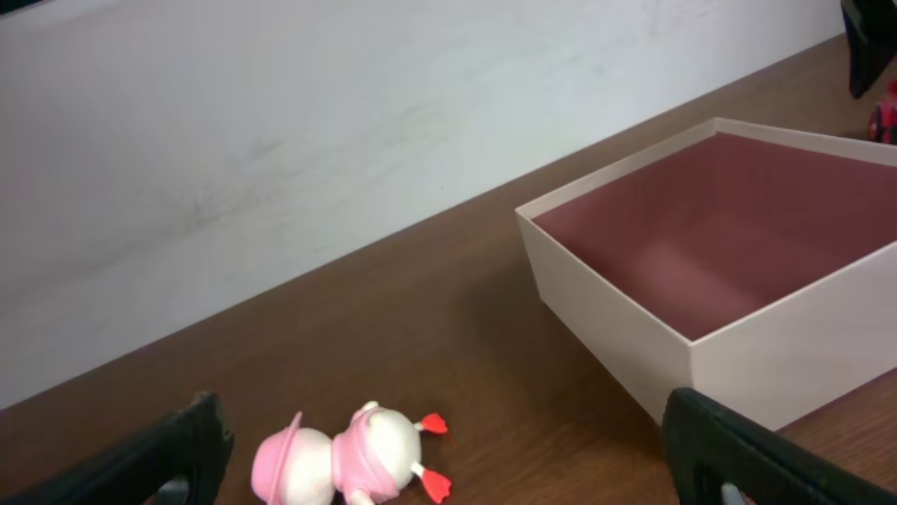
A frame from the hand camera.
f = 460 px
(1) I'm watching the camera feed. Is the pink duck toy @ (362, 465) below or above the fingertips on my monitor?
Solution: below
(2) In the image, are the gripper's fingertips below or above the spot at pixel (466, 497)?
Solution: above
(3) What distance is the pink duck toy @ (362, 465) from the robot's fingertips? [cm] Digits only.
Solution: 20.3
